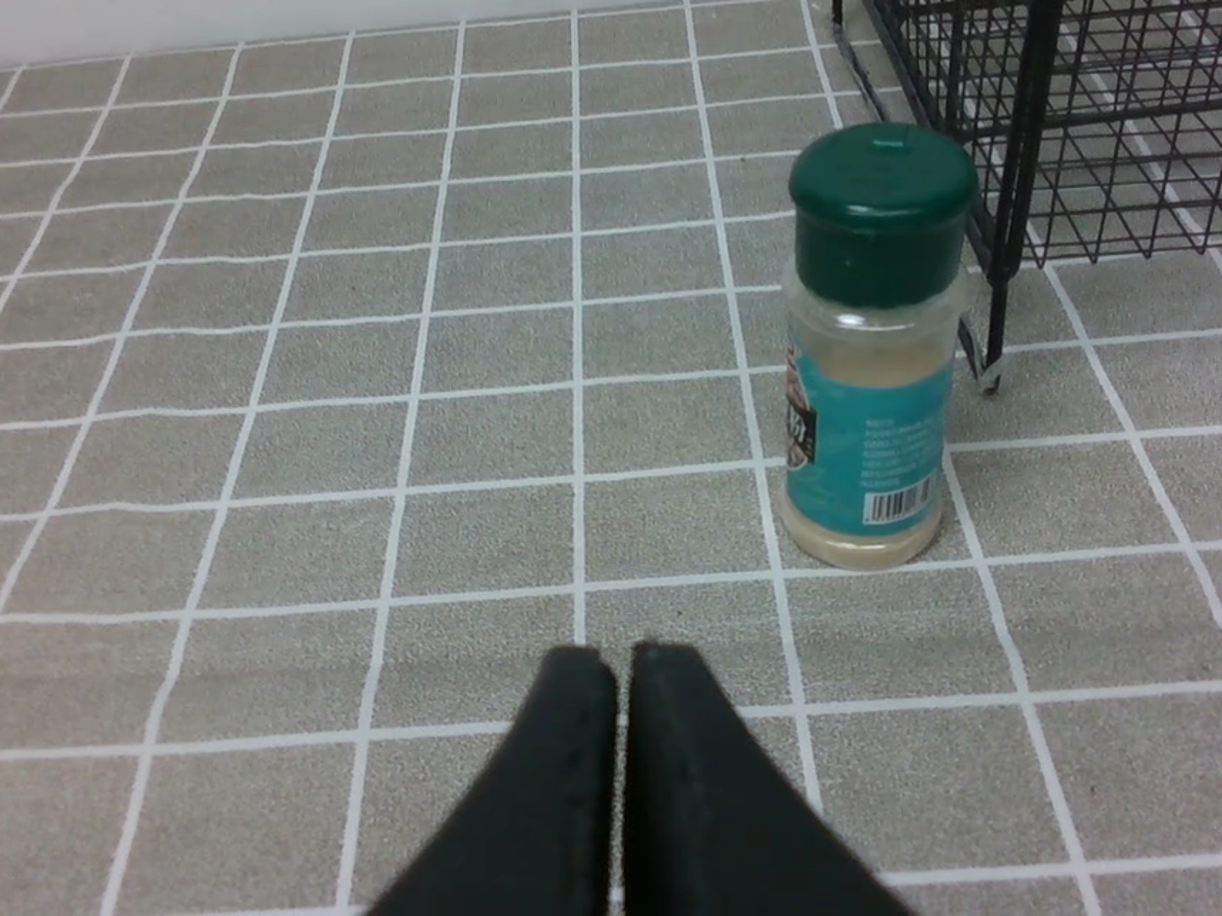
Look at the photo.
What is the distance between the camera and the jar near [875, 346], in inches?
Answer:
10.6 in
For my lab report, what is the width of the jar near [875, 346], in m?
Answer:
0.035 m
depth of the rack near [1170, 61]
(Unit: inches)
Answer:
18.4 in
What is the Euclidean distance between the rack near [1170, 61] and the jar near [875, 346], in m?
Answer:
0.273 m
